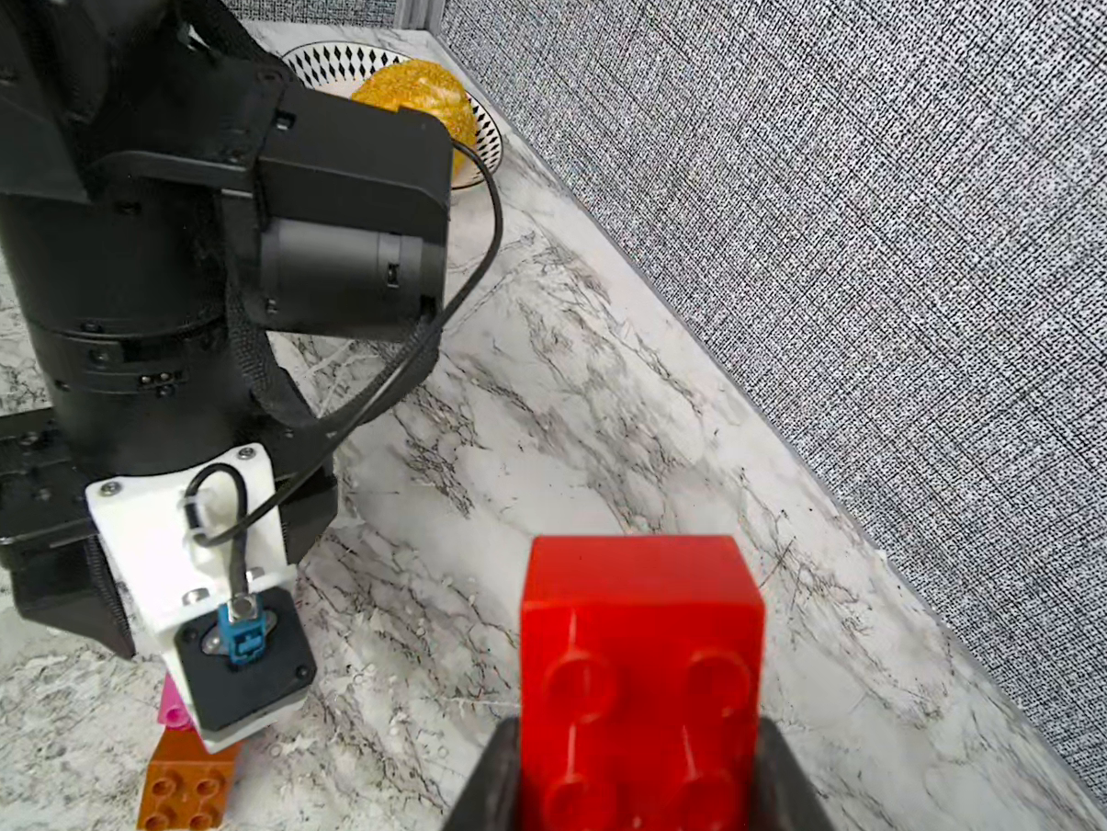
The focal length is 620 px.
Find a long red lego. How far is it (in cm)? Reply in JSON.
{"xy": [638, 613], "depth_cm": 7.7}
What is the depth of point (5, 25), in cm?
12.9
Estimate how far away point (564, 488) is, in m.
0.487
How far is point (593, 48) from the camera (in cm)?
65.9
